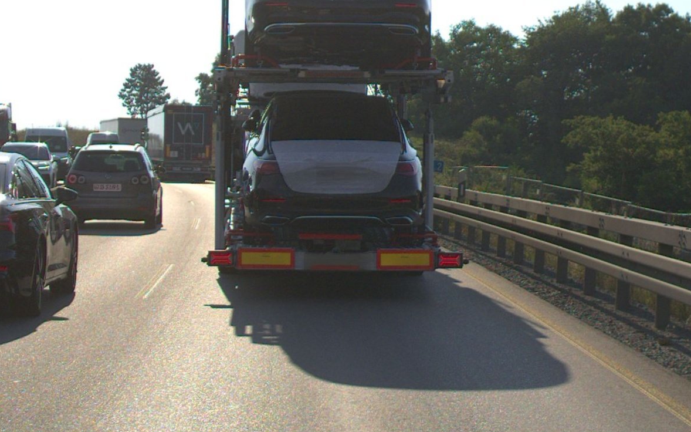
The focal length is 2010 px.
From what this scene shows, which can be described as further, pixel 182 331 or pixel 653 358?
pixel 182 331

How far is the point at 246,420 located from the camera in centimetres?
1125

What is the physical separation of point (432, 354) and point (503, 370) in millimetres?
1126

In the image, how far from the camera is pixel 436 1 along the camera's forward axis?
19.3 metres

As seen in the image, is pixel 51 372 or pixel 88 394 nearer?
pixel 88 394

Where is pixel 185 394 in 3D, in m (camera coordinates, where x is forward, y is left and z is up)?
(12.37, 0.98, -1.08)

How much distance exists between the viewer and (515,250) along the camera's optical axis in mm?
29370

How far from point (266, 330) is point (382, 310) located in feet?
8.30

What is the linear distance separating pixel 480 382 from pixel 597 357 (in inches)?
77.4

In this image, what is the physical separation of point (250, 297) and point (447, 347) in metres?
4.68

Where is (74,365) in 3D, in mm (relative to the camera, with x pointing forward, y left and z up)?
(13854, 1862, -1020)

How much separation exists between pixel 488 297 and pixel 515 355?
573 centimetres

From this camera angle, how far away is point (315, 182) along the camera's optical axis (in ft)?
63.2

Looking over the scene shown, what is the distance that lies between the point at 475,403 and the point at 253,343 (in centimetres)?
368

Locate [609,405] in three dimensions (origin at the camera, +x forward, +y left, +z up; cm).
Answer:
(1201, -158, -112)

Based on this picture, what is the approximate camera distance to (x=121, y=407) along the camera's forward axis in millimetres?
11732

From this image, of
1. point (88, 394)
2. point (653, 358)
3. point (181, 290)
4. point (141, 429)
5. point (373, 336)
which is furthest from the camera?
point (181, 290)

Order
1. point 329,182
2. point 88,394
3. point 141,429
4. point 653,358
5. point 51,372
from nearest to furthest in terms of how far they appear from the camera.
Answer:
point 141,429, point 88,394, point 51,372, point 653,358, point 329,182

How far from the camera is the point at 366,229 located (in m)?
21.1

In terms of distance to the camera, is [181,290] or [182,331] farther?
[181,290]

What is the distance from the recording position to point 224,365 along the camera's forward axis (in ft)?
45.9

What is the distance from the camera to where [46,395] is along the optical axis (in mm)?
12241

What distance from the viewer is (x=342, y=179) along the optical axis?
19.3 metres
